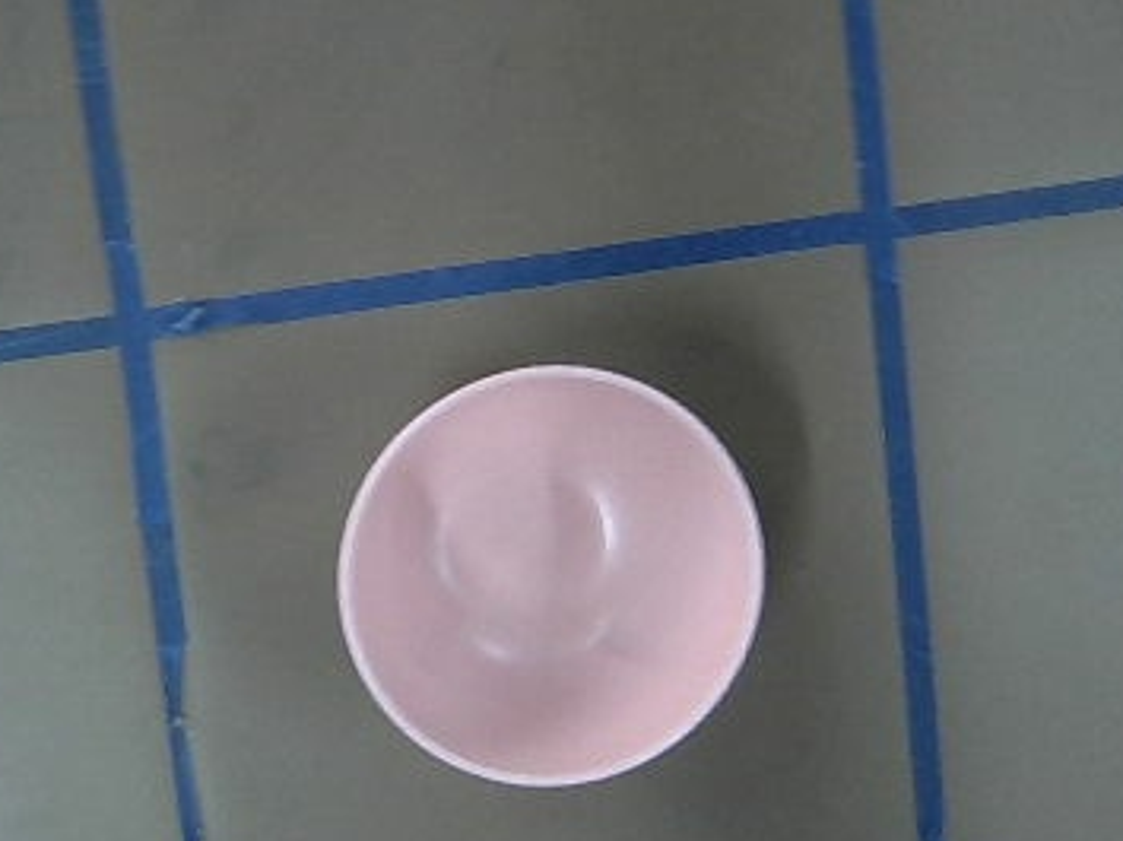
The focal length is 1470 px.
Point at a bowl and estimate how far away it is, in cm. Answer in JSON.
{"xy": [553, 569], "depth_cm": 46.3}
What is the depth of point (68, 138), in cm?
44.8
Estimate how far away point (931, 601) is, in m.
0.474
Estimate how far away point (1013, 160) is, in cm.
46.1
